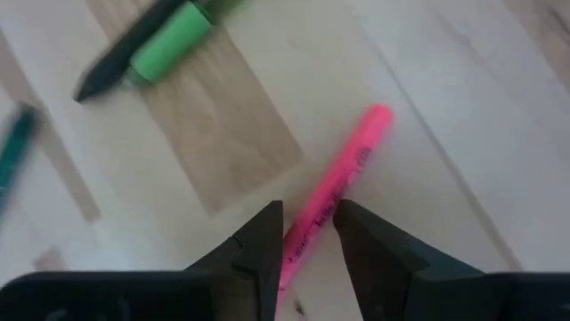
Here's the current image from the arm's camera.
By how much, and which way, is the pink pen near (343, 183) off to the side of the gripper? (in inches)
Maybe 0.4 in to the right.
